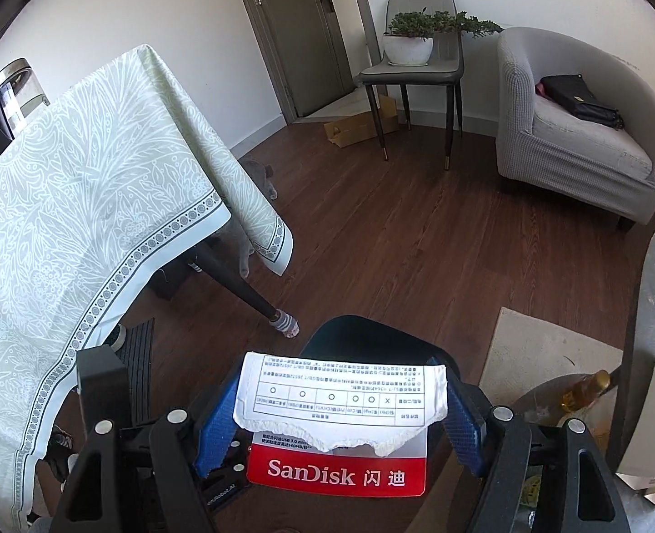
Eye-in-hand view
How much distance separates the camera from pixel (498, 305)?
Approx. 24.6 in
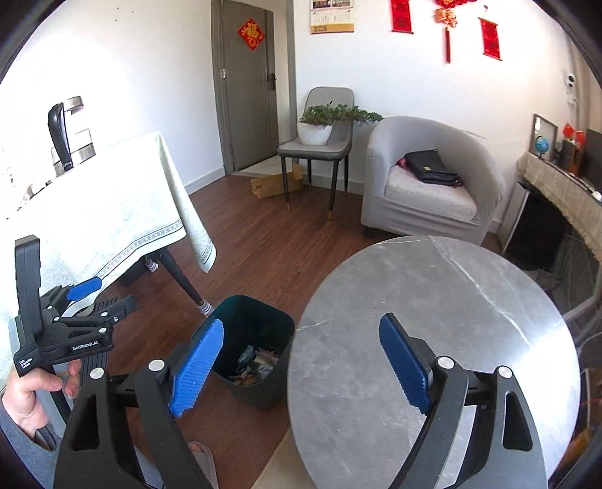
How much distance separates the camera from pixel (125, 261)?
Approx. 17.5 in
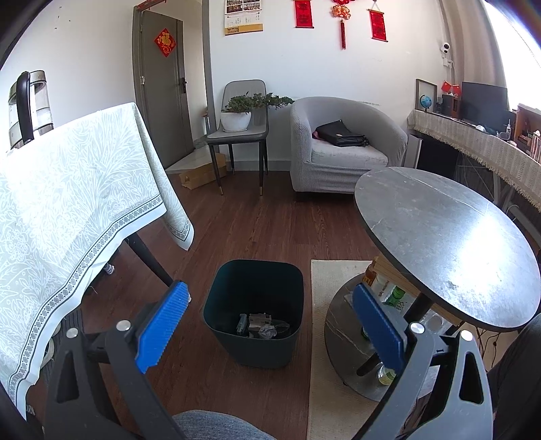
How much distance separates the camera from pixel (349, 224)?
Approx. 44.6 in
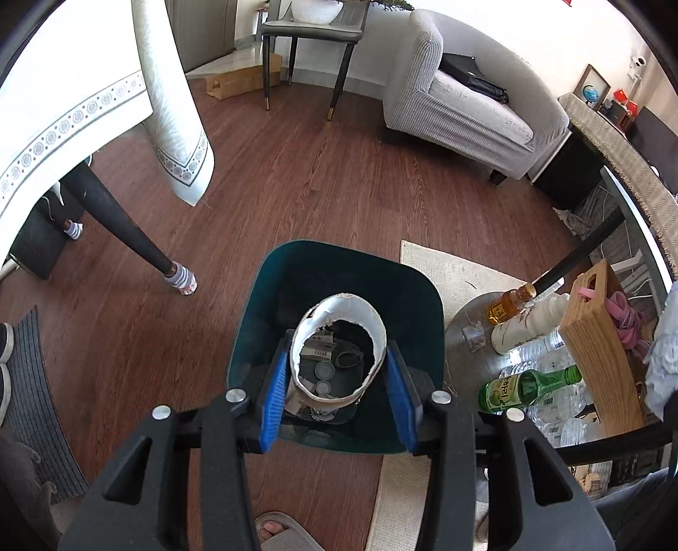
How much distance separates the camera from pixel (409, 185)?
Approx. 33.5 in
